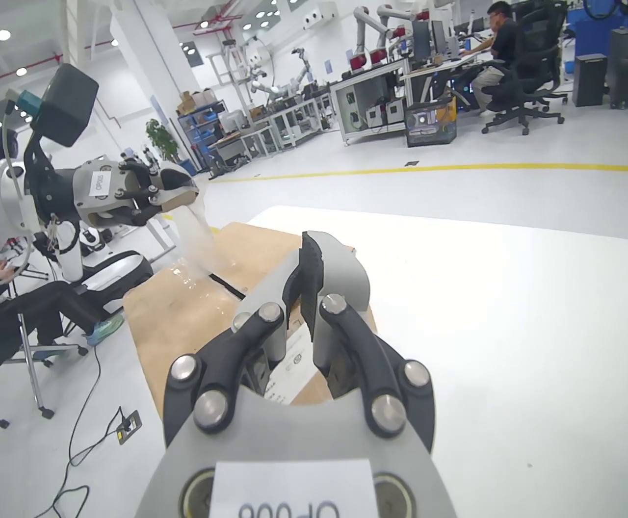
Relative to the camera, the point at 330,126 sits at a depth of 544 centimeters.
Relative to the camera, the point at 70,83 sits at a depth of 19 centimeters.
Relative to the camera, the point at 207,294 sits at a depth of 30 centimeters.
